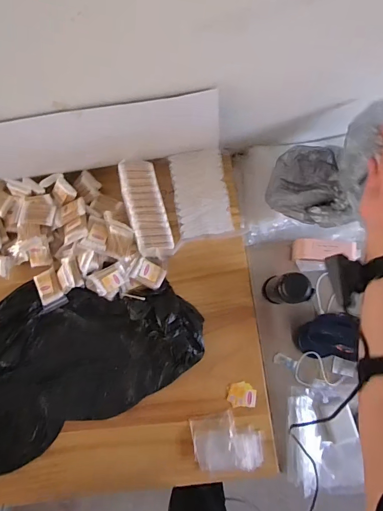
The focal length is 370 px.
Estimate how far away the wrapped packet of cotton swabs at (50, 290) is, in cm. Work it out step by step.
Edges: (41, 273), (56, 308)
Actual size ≈ 9.2 cm
Apparent size = sqrt((56 - 41)^2 + (308 - 273)^2) = 38 px
Depth = focal length * actual size / apparent size = 370 * 9.2 / 38 = 89.6 cm
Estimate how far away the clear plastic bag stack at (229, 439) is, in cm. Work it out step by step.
Edges: (192, 441), (262, 441)
Actual size ≈ 15.8 cm
Apparent size = 262 - 192 = 70 px
Depth = focal length * actual size / apparent size = 370 * 15.8 / 70 = 83.5 cm
